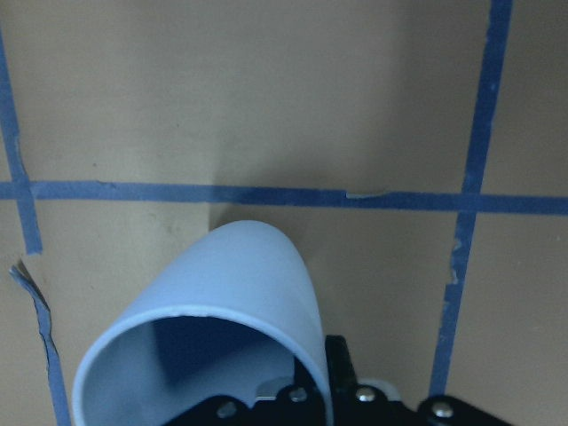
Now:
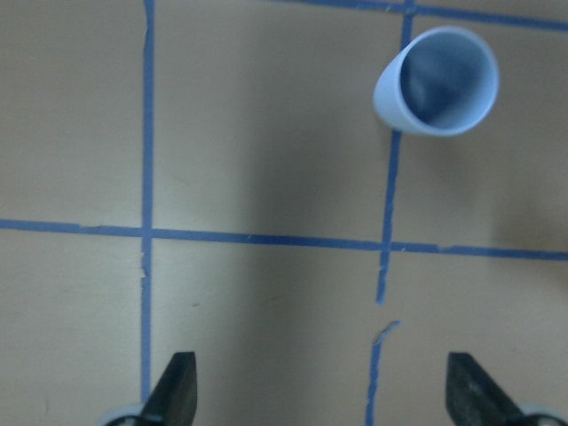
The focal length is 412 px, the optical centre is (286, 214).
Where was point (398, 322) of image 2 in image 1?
out of view
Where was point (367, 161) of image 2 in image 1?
out of view
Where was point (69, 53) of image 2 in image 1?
out of view
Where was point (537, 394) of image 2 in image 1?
out of view
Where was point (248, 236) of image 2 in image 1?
out of view
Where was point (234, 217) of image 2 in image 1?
out of view
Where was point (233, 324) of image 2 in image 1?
out of view
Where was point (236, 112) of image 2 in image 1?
out of view
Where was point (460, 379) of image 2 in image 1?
on the gripper
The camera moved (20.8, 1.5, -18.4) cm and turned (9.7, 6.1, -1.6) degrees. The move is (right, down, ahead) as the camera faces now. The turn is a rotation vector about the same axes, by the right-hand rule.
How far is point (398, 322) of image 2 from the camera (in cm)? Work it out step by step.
Same point in image 1: out of view, so can't triangulate
Depth by eye ≈ 43.6 cm
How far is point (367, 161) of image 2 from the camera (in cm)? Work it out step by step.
Same point in image 1: out of view, so can't triangulate
Depth by eye ≈ 41.0 cm
